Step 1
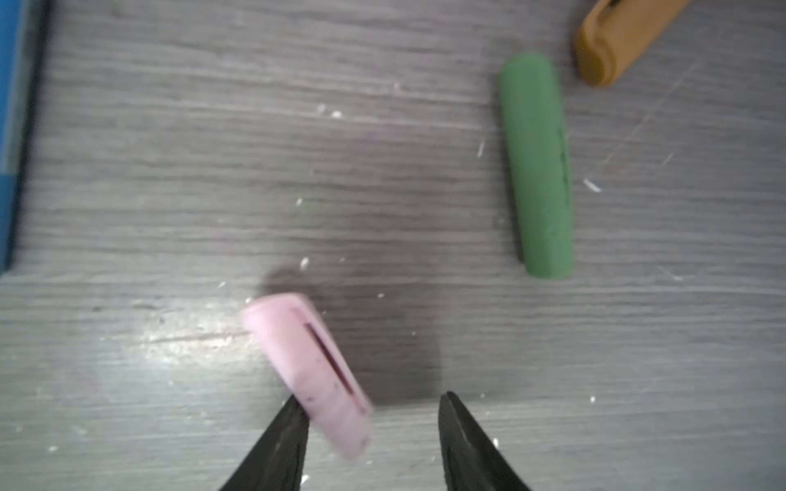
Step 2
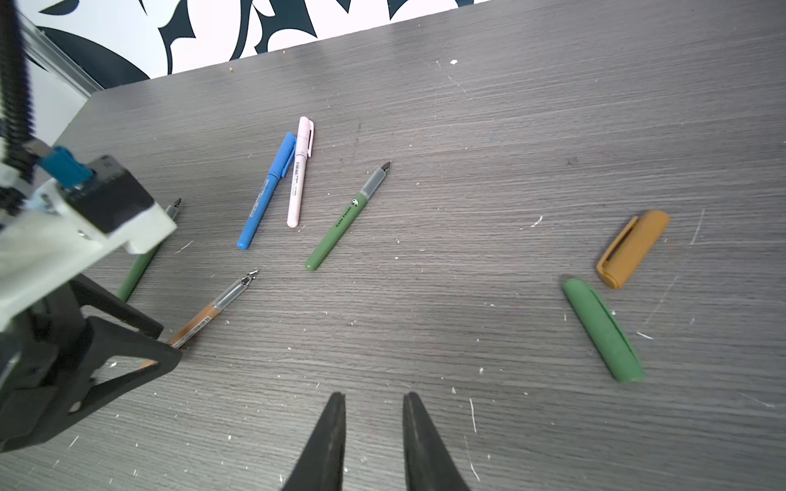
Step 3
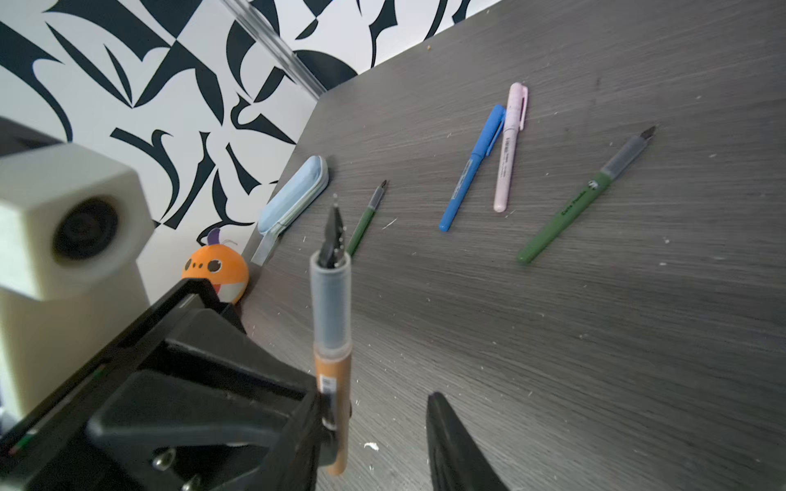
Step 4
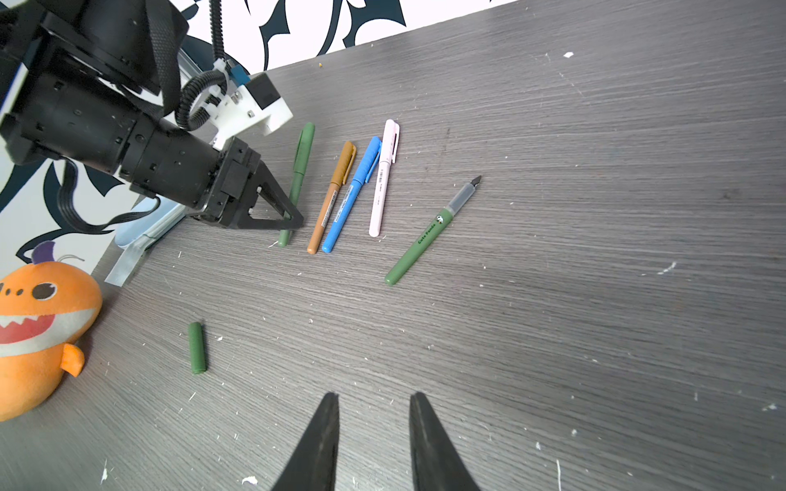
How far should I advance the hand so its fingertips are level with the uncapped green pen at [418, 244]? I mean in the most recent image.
0.158 meters
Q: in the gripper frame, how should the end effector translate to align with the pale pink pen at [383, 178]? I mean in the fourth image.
Right 0.002 meters / up 0.019 meters
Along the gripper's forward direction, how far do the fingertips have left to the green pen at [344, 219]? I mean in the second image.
0.170 meters
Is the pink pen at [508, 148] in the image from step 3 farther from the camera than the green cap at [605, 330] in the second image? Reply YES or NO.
YES
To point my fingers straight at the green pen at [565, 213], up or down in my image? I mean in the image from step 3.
Up
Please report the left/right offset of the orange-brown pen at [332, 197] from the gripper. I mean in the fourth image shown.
Left 0.056 meters
